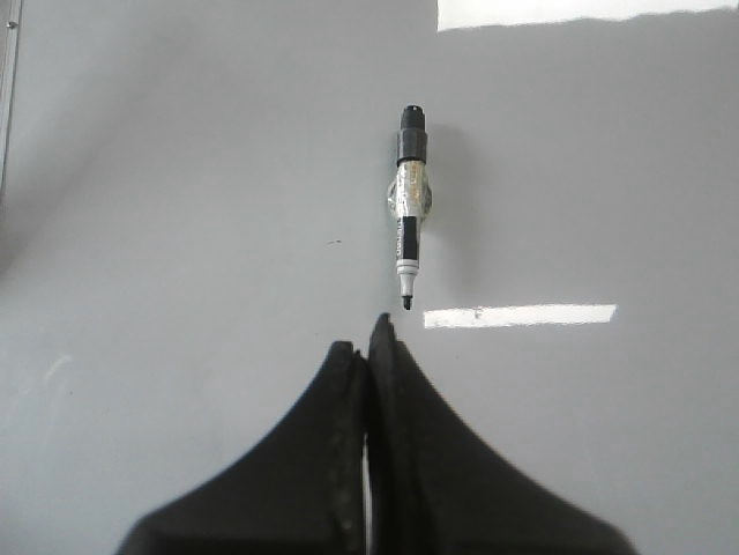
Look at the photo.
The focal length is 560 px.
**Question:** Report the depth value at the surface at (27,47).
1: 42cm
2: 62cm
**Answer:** 1

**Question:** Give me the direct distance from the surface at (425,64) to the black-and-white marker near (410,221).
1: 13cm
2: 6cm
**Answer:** 1

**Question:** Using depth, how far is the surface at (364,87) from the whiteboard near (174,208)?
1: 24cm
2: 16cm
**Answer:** 2

